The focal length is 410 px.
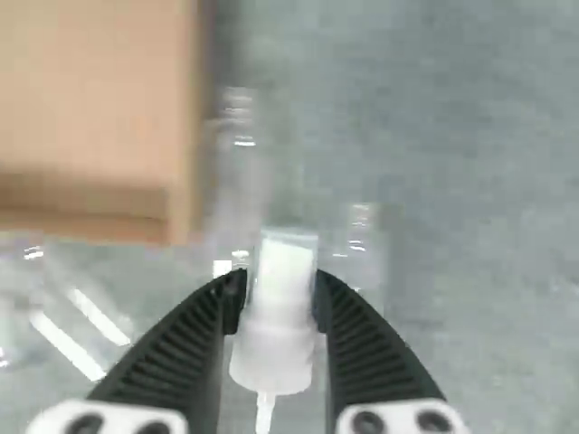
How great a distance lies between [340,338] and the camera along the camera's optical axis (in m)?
0.102

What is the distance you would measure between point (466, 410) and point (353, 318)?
0.767 ft

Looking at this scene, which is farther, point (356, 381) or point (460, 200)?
point (460, 200)

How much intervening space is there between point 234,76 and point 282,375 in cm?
17.6

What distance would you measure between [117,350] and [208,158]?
138mm

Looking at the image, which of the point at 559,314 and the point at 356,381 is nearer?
the point at 356,381

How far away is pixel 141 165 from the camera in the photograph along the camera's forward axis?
242 mm

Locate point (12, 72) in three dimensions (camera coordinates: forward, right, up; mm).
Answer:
(229, -161, 82)

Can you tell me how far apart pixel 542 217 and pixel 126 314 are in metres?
0.273

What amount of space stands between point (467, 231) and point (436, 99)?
0.281 feet

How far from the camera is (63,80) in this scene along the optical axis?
232 millimetres

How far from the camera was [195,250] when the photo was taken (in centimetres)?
25.4

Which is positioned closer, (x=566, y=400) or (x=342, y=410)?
(x=342, y=410)

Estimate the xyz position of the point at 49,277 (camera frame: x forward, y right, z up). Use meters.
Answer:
(0.253, -0.153, -0.037)

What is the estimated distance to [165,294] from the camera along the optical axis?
0.849 feet

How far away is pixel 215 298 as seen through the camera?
0.115 metres

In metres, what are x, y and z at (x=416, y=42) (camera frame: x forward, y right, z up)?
(0.240, 0.069, 0.102)

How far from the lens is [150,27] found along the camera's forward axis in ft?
0.746

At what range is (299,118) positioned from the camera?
0.244 metres

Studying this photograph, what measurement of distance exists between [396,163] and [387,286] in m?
0.080

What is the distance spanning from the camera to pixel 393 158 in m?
0.251
